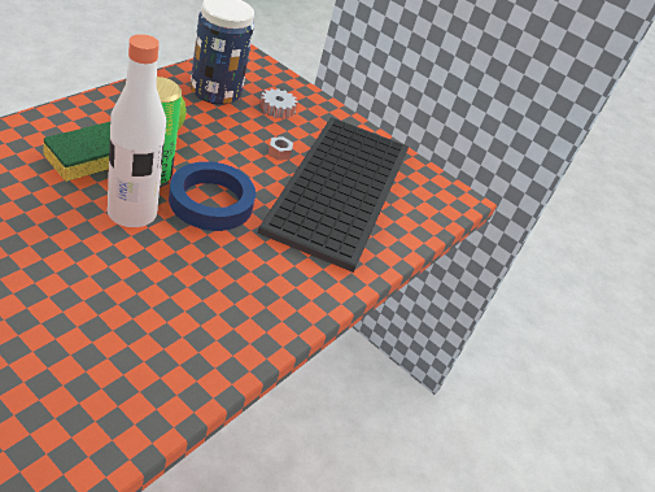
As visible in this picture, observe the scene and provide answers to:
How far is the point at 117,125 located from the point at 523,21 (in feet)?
2.430

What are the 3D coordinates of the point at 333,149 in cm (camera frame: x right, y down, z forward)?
(0.9, -14.0, 102.4)

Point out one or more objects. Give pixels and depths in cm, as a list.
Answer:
- bottle [136,139]: 74.9 cm
- jar [222,49]: 100.1 cm
- sponge [79,151]: 87.0 cm
- gear [278,104]: 107.4 cm

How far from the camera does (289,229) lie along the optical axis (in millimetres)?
875

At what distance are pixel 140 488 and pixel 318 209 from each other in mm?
420

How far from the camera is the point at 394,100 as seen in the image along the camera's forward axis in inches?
55.42

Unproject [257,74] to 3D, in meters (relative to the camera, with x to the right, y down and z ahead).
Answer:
(-0.117, -0.286, 1.162)

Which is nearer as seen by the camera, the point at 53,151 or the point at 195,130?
the point at 53,151

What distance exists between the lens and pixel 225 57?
3.314 feet

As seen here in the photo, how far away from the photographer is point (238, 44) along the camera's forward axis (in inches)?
39.49

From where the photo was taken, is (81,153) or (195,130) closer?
(81,153)

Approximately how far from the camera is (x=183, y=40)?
2627 mm

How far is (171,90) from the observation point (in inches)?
32.54

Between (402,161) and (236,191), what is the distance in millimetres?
282

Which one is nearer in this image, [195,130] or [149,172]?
[149,172]

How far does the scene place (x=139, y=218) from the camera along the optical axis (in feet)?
2.722

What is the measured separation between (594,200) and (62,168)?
6.736 ft

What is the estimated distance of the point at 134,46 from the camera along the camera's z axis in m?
0.693
